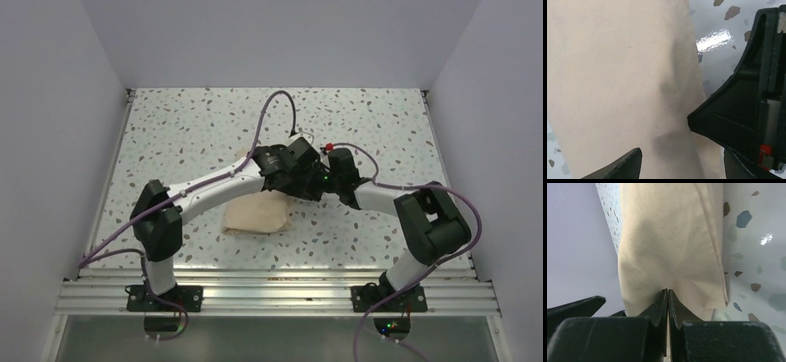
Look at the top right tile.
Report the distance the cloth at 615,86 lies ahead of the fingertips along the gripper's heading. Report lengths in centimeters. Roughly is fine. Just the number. 9
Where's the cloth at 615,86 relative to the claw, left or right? left
